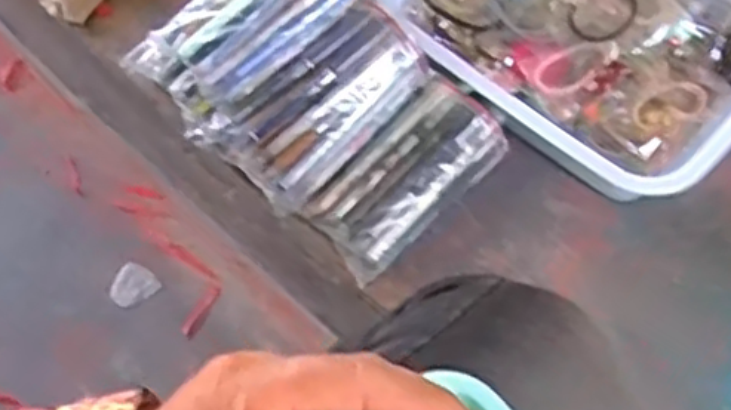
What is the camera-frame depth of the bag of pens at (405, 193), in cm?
70.9
